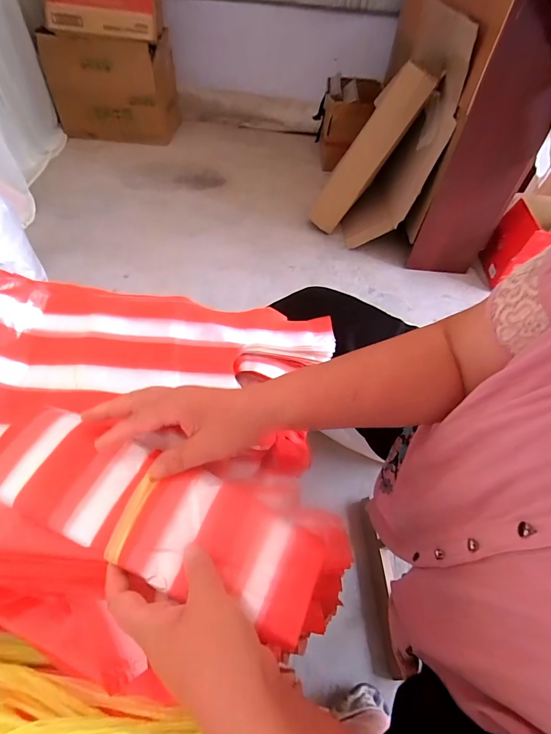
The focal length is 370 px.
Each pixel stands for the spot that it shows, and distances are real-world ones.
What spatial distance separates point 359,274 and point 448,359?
112.7 cm

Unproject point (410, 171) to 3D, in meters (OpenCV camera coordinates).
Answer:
(0.465, -0.675, 1.273)

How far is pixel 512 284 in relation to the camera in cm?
31.1

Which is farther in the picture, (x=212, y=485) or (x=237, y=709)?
(x=212, y=485)

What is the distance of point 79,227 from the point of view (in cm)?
149.2

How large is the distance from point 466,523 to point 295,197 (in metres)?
1.699

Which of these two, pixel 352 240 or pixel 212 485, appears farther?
pixel 352 240

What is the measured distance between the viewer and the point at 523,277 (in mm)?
303

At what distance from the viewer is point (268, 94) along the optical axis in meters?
2.103

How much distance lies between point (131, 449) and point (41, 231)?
4.845ft

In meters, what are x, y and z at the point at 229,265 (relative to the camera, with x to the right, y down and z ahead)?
(-0.183, -0.408, 1.464)

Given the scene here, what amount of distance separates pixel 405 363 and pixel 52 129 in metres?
2.283

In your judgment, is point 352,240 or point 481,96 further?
point 352,240

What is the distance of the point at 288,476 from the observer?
410mm

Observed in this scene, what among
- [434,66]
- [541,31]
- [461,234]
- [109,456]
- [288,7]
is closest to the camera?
[109,456]

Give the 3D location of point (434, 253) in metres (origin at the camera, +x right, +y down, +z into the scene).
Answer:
(0.597, -0.429, 1.393)

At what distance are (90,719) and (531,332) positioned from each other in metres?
0.450

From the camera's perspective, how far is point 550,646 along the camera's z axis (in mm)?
227

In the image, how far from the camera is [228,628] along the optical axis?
23.8 centimetres

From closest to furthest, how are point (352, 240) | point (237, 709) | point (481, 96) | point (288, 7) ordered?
point (237, 709)
point (481, 96)
point (352, 240)
point (288, 7)

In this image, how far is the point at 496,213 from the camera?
1.274 meters

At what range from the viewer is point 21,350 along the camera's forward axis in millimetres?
428

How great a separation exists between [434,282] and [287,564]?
4.359 ft
